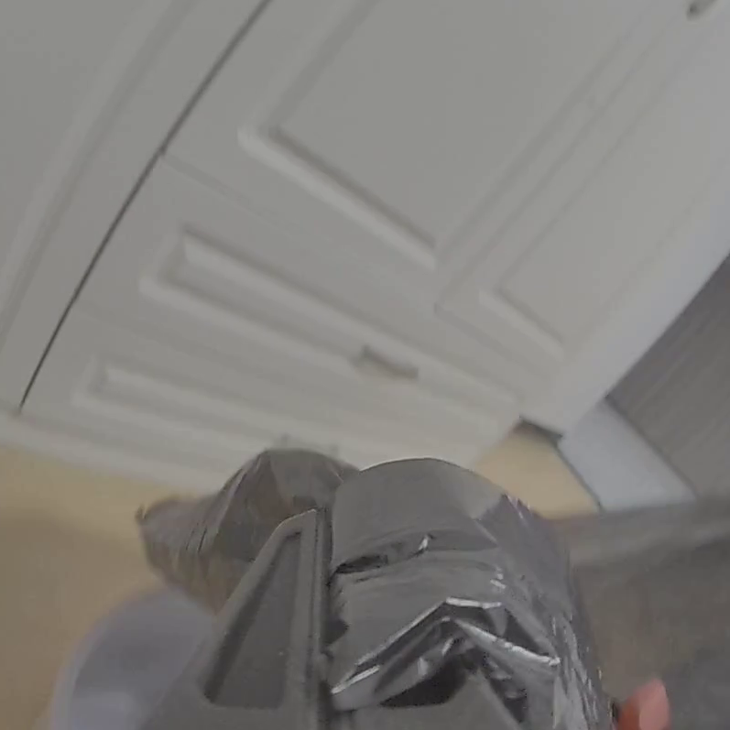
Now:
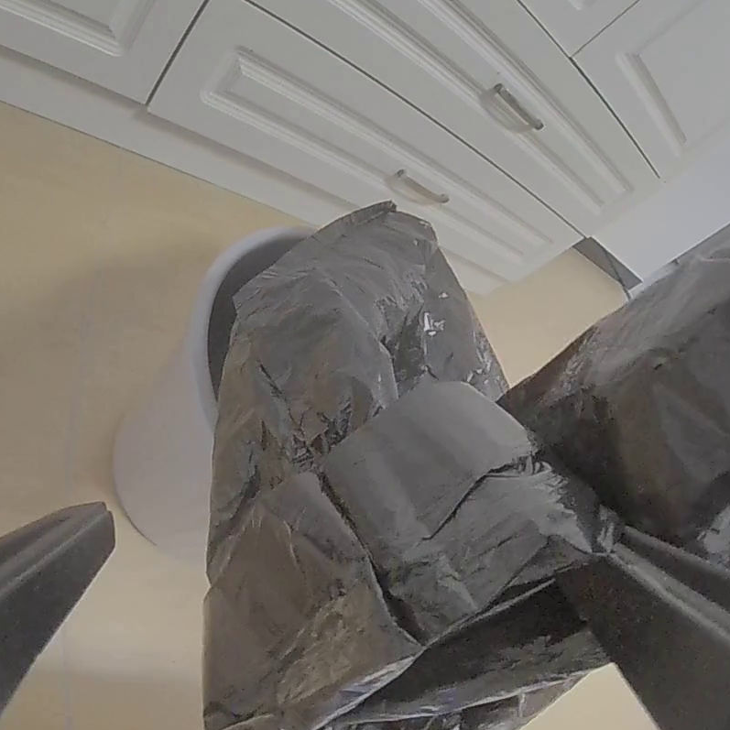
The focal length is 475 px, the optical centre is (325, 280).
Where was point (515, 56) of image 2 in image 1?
[377, 321]
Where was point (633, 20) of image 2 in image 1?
[488, 261]
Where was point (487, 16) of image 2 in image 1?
[342, 294]
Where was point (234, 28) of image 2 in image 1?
[94, 339]
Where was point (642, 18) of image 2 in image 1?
[497, 257]
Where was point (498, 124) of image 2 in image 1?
[373, 380]
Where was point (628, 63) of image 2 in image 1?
[492, 298]
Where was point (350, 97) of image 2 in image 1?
[220, 384]
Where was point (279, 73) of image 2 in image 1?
[146, 373]
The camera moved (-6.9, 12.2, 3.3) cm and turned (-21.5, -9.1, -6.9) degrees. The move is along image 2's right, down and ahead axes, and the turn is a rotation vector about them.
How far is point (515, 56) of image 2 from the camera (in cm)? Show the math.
Match in image 1: (377, 321)
Lens distortion: too large to triangulate
Depth by eye ≈ 53.2 cm
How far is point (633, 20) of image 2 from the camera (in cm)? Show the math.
Match in image 1: (488, 261)
Lens distortion: too large to triangulate
Depth by eye ≈ 49.4 cm
